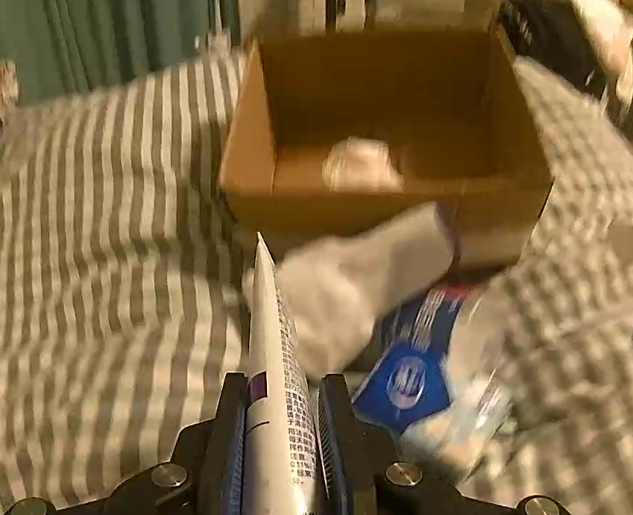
* **the white sock @ [359, 284] observed depth:** 265 millimeters
* **the open cardboard box @ [493, 202] observed depth:** 274 millimeters
* **farther item, point [442, 415] vs point [119, 301]:** point [119, 301]
* **Distance (the blue-labelled plastic pack @ [434, 381], the white sock @ [359, 284]):** 71 millimeters
* **nearer of the blue-labelled plastic pack @ [434, 381] and point [555, 313]:** the blue-labelled plastic pack @ [434, 381]
* **distance from camera to the white tube @ [277, 434]:** 93 millimeters
